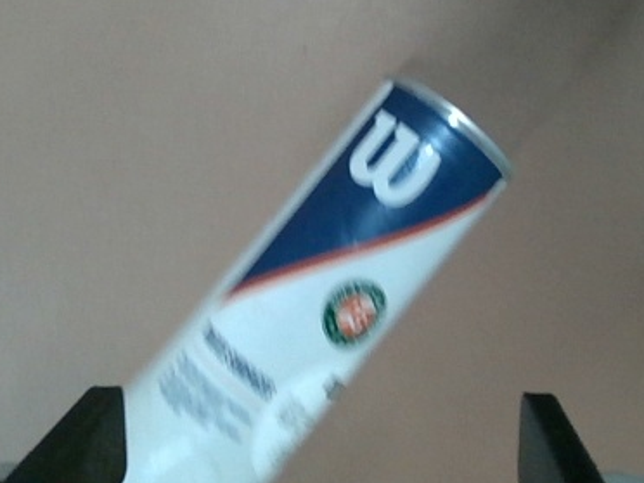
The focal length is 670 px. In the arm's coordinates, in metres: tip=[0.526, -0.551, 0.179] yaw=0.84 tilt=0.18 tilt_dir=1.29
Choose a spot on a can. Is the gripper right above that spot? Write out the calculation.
Can: pixel (258, 364)
Where the gripper would land: (296, 327)
Error right in the picture ≈ -0.016 m
Error up in the picture ≈ -0.014 m
Picture right, in the arm's axes = (cos(yaw), sin(yaw)) = (cos(0.84), sin(0.84)) = (0.667, 0.745)
Picture up, in the arm's axes = (-sin(yaw), cos(yaw)) = (-0.745, 0.667)
Move = error right · picture right + error up · picture up = -0.016 · (0.667, 0.745) + (-0.014) · (-0.745, 0.667) = (0.000, -0.021) m
Target = tip + move = (0.526, -0.551) + (0.000, -0.021) = (0.526, -0.572) m
Length of the move = √(0.000² + (-0.021)²) = 0.021 m
Lined up (within 0.02 m)? 0.021 ≥ 0.02, so no
